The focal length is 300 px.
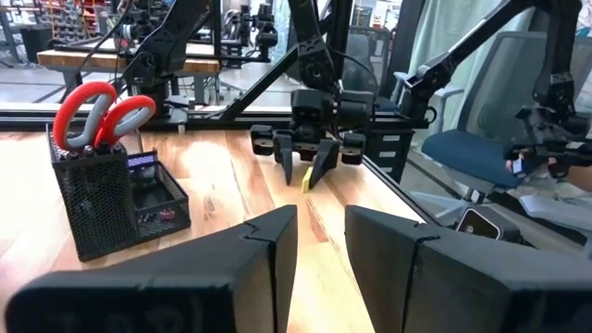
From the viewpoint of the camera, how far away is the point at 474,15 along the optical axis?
83.79 inches

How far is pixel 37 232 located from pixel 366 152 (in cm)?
62.6

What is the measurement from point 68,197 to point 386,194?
0.378 meters

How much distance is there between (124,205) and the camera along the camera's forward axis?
286 millimetres

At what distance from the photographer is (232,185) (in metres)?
0.427

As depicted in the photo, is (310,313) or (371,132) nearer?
(310,313)

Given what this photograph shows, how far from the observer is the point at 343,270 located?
299 mm

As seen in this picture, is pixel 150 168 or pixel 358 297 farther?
pixel 150 168

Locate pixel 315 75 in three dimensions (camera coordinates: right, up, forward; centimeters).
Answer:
(3.0, 15.9, 50.9)

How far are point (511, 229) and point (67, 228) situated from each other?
45.6 cm

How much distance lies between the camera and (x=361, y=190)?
449 millimetres

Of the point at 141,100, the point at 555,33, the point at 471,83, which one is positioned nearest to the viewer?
the point at 141,100

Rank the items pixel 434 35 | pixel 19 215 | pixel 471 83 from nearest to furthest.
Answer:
pixel 19 215
pixel 471 83
pixel 434 35

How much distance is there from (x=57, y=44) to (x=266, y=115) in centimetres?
143.2

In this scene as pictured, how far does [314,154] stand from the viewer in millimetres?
509

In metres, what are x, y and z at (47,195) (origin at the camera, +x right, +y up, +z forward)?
(-0.307, -0.033, 0.364)

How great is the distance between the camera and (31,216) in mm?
326

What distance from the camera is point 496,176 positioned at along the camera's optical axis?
150.9cm

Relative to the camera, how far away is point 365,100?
500 millimetres

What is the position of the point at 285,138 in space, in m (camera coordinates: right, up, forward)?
(-0.020, 0.048, 0.474)

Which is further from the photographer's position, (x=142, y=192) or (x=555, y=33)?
(x=555, y=33)

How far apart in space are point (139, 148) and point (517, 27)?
2.351m

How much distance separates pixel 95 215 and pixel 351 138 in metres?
0.360
